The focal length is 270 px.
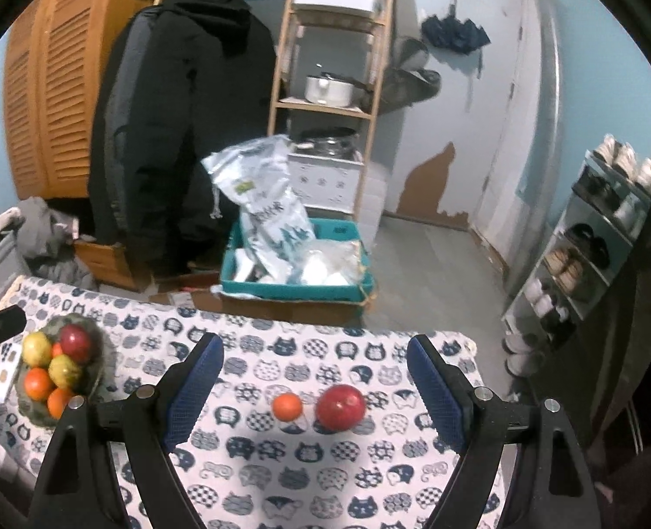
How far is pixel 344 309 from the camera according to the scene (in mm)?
644

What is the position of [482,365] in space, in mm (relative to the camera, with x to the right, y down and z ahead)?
(624, 397, 878)

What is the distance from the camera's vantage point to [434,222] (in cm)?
175.1

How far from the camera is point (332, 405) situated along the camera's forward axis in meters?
0.323

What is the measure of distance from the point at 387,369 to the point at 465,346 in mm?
168

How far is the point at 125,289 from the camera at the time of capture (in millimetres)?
882

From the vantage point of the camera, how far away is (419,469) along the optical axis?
0.290 meters

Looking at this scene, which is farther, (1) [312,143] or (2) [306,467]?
(1) [312,143]

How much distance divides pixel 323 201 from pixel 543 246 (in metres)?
1.146

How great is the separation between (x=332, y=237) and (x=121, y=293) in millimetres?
883

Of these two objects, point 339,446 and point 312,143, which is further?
point 312,143

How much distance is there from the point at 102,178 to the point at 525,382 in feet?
5.393

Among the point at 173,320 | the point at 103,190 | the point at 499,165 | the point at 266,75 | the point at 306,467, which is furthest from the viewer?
the point at 499,165

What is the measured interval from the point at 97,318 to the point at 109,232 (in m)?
0.349

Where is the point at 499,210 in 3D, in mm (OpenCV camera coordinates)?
(1145, -352, 1477)

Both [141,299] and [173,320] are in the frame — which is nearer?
[173,320]

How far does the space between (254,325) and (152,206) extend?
0.412m

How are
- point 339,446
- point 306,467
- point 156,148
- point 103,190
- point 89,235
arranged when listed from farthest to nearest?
point 89,235
point 103,190
point 156,148
point 339,446
point 306,467

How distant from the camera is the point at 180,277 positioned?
2.753 feet

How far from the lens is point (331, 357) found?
0.432 metres

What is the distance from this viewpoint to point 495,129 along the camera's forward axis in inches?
51.60

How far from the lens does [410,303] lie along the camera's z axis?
1117 millimetres

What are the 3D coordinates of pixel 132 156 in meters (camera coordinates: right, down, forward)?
(-0.446, -0.254, 0.468)
